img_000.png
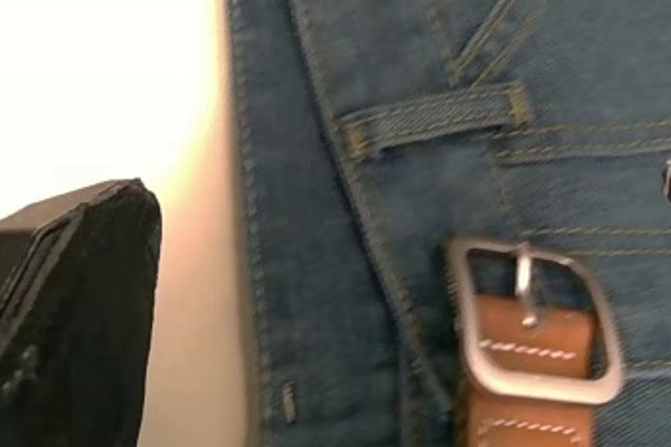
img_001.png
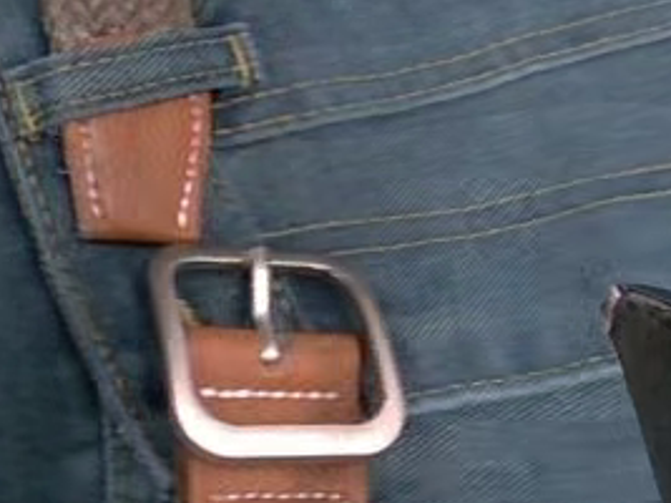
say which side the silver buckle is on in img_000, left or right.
Right.
